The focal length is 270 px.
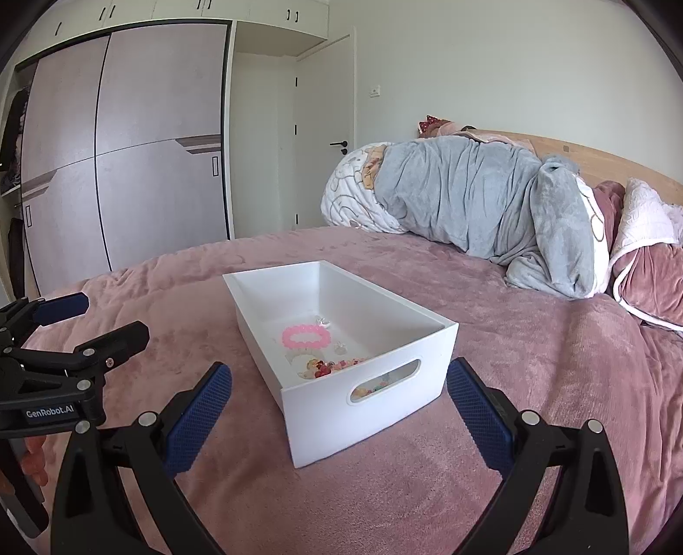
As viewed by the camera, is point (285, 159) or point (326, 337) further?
point (285, 159)

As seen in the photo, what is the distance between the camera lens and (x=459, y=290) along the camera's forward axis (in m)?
0.558

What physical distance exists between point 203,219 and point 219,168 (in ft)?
1.234

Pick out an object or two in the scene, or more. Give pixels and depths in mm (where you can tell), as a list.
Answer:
- pink bedspread (536, 365): 285 mm
- white door (327, 139): 2098 mm
- pink bead bracelet (306, 335)
- white plastic box (366, 413): 214 mm
- wooden headboard (601, 161)

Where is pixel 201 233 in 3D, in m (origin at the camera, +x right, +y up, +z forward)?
(-0.976, 0.313, 1.672)

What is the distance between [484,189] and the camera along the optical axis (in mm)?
727

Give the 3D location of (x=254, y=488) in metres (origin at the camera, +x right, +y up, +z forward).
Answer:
(-0.074, -0.178, 0.165)

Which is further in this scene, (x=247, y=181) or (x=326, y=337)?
(x=247, y=181)

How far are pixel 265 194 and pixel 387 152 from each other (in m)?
1.840

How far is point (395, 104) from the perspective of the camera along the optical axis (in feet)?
4.932

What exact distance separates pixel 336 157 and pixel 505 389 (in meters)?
2.155

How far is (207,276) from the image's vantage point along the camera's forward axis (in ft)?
1.885

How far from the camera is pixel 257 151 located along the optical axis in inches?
89.66

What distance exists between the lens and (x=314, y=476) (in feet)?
0.596

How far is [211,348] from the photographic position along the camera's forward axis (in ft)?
1.156

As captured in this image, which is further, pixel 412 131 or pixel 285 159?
pixel 285 159

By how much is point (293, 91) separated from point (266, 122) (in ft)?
1.529

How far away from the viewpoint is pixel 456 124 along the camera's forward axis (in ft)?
3.892
